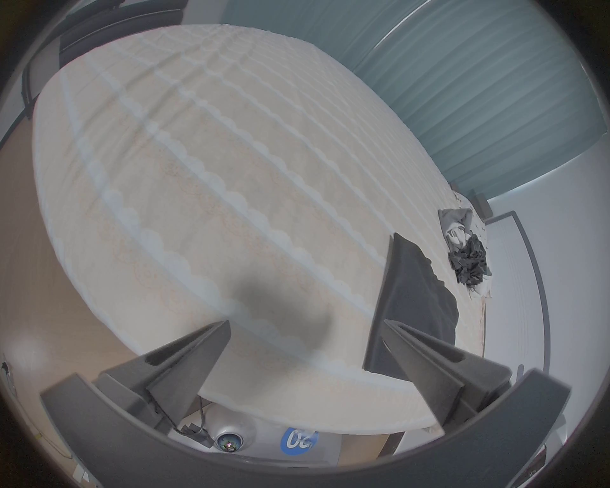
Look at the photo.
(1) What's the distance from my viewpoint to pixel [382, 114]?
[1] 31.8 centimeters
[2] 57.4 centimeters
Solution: 2
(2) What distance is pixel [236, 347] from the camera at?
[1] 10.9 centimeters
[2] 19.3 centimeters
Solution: 1
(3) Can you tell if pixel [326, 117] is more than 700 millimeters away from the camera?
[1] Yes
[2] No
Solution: 2
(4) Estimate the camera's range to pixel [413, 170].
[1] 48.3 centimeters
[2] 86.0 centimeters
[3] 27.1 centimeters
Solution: 1
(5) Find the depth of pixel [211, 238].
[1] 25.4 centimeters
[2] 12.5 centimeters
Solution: 2
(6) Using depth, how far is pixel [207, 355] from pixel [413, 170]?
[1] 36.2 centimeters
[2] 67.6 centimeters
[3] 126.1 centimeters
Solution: 2
